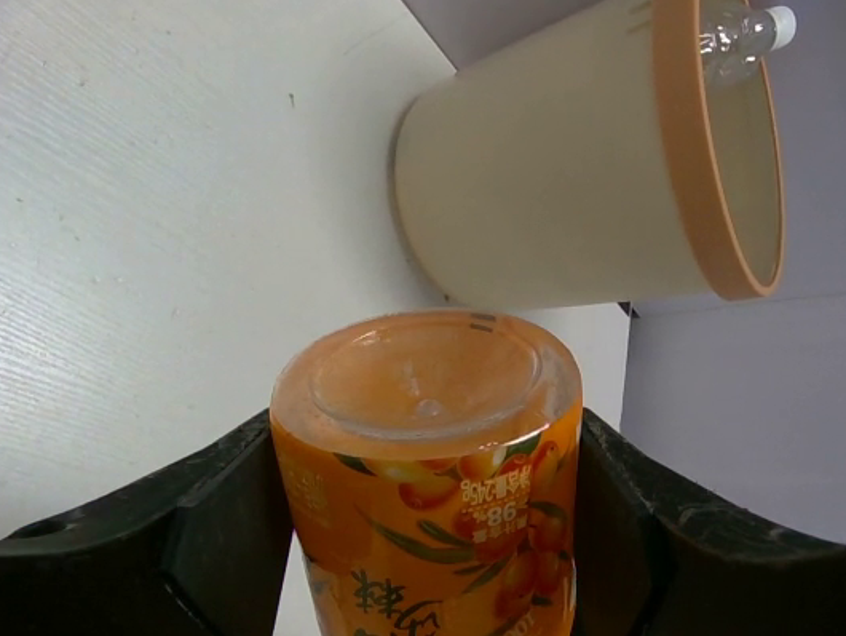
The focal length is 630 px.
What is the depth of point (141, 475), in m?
0.328
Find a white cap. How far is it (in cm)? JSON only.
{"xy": [782, 26], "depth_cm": 46.0}
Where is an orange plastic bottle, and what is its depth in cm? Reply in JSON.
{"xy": [426, 500], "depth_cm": 10.1}
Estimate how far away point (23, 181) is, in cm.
29.6
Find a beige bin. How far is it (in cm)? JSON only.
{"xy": [564, 181], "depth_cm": 40.5}
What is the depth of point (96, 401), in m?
0.314
